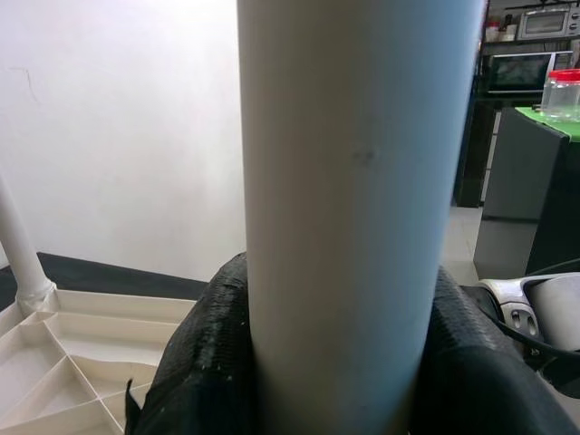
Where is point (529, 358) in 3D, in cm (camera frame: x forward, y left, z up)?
(25.2, -16.0, -9.7)

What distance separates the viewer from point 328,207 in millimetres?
55

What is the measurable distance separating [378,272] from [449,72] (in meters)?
0.03

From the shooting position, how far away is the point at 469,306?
0.07m

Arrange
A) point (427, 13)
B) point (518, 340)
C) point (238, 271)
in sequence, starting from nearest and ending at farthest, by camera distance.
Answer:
point (427, 13) < point (238, 271) < point (518, 340)

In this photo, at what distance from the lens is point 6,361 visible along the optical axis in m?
0.48

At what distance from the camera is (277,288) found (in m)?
0.06

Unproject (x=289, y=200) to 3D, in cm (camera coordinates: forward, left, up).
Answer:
(5.7, 0.1, 0.2)

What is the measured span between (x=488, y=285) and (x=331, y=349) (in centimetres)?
26.8

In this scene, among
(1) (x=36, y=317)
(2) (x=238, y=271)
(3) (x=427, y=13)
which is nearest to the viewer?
(3) (x=427, y=13)

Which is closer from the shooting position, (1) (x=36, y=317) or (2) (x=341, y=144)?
(2) (x=341, y=144)

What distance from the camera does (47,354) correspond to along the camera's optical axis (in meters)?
0.49

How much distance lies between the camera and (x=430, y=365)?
6.1 cm

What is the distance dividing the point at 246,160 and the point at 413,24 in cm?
3.2

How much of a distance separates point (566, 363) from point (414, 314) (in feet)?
0.86

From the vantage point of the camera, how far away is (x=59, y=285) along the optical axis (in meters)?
0.64

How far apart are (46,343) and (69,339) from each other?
28 mm

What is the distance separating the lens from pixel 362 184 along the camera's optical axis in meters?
0.06

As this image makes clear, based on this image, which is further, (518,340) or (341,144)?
(518,340)

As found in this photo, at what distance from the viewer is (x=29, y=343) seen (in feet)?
1.68

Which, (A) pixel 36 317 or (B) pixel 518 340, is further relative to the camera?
(A) pixel 36 317

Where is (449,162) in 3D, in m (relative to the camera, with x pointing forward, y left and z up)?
(0.058, -0.024, 0.008)
